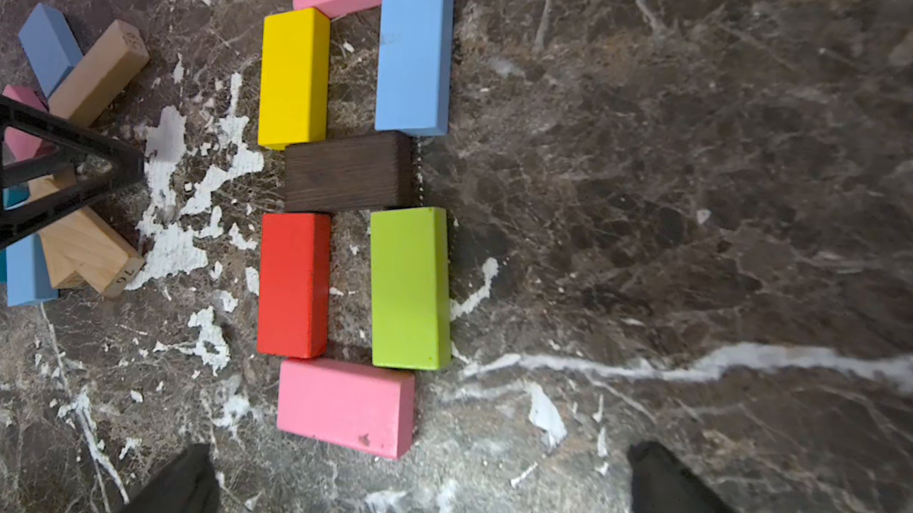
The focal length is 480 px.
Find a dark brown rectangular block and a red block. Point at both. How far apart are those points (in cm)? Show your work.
Dark brown rectangular block: pixel (348, 174), depth ~ 20.8 cm
Red block: pixel (295, 236), depth ~ 21.7 cm
Gap across the image ~ 3.6 cm
Depth gap = 21.7 - 20.8 = 0.9 cm
Straight-line distance = sqrt(gap across the image**2 + depth gap**2) = sqrt(3.6**2 + 0.9**2) = 3.7 cm
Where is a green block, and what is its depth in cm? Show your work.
Position in the image: (408, 244)
Edge pixels: (371, 289), (447, 288)
Size in the image = sqrt((447 - 371)**2 + (289 - 288)**2) = 76 px
Actual size ~ 3.2 cm
Depth = focal length * actual size / size in the image = 480 * 3.2 / 76 = 20.2 cm
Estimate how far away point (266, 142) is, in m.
0.229
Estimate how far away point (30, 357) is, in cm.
31.4
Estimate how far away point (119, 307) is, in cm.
28.3
